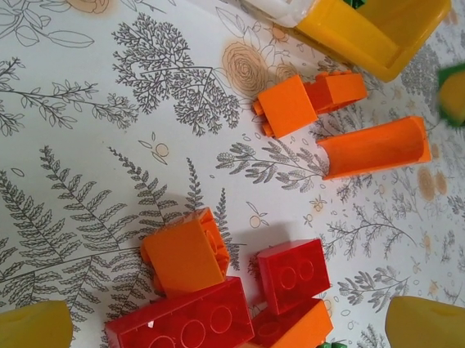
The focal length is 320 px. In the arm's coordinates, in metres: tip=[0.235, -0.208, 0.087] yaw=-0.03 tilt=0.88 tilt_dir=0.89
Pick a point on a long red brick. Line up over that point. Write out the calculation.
Long red brick: pixel (178, 336)
Spot straight below the gripper: (135, 295)
Offset right in the picture ~ 0.013 m
Offset up in the picture ~ -0.017 m
Picture right, in the arm's axes = (cos(yaw), sin(yaw)) = (cos(-0.03), sin(-0.03)) = (1.000, -0.030)
Picture up, in the arm's axes = (-sin(yaw), cos(yaw)) = (0.030, 1.000)
Move = offset right * picture right + offset up * picture up = 0.013 * (1.000, -0.030) + (-0.017) * (0.030, 1.000) = (0.012, -0.017) m
Target = tip + move = (0.235, -0.208) + (0.012, -0.017) = (0.247, -0.225) m
Distance to move = sqrt(0.012**2 + (-0.017)**2) = 0.021 m
Lined up to begin with (within 0.02 m)? 0.021 >= 0.02, so no
